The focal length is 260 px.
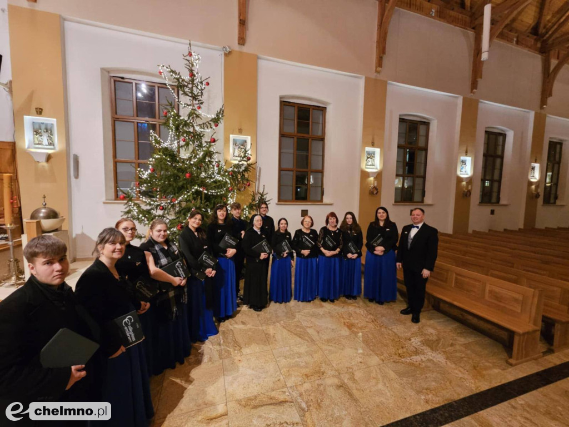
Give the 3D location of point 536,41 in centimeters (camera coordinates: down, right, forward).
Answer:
(-612, 897, 922)

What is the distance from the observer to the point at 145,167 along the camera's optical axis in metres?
6.00

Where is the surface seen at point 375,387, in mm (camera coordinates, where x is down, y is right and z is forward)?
(1609, 847, 2400)

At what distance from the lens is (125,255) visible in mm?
2059

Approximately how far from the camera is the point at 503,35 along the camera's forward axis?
873 cm

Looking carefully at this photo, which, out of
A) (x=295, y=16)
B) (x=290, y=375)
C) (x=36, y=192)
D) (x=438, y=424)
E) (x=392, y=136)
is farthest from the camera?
(x=392, y=136)

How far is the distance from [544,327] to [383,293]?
1.92m

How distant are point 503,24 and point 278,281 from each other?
9.76m

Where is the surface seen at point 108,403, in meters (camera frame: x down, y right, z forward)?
(1.14, -1.06, 1.55)

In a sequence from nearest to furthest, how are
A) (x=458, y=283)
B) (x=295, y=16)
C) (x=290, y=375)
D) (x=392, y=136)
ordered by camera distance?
(x=290, y=375) < (x=458, y=283) < (x=295, y=16) < (x=392, y=136)

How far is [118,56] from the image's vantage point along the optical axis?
17.6 ft

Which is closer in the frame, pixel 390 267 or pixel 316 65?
pixel 390 267

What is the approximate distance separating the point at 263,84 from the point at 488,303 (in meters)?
6.18

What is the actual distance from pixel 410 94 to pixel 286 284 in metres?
7.18

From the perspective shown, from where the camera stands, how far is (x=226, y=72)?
235 inches

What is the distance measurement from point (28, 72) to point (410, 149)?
9.57 m

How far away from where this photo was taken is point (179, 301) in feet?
8.11

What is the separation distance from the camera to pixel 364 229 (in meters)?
7.52

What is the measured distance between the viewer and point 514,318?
116 inches

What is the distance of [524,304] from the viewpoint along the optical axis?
9.44ft

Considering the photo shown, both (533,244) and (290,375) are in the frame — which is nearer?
(290,375)

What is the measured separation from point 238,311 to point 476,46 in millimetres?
10667

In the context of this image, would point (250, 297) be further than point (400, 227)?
No
